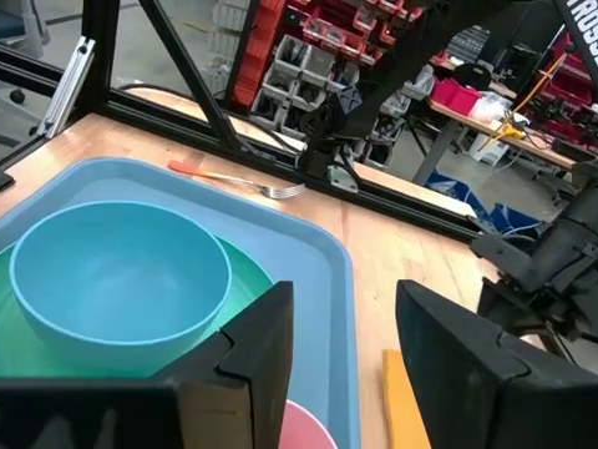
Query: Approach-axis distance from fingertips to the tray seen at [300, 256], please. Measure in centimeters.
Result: 37.5
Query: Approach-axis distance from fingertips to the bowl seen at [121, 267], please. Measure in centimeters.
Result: 20.2
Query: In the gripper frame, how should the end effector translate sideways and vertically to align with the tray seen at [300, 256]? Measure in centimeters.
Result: left 1.7, then down 16.1
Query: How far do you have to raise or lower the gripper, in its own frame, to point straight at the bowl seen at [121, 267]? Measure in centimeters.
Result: down 9.2
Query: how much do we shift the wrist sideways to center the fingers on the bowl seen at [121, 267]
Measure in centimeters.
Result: left 16.2
